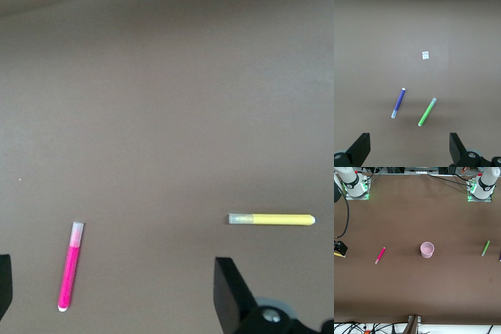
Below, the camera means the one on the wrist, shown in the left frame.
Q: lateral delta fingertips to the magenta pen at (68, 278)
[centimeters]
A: left 9.2 centimeters
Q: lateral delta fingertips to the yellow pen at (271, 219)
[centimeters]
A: right 22.0 centimeters
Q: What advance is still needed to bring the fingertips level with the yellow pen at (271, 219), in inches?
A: 14.2 inches
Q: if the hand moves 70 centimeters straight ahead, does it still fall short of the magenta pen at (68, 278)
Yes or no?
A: no
